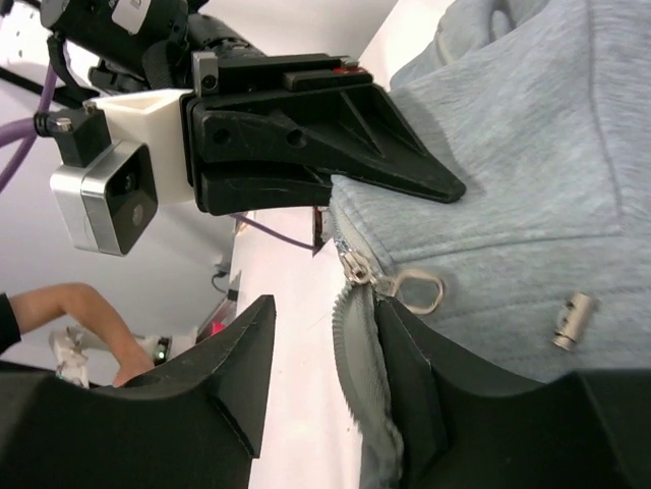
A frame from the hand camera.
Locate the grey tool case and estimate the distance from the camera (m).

I don't see a grey tool case.

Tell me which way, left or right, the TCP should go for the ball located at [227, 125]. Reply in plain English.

No ball in view, so I can't say.

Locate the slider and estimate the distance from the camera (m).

[358, 269], 0.152 meters

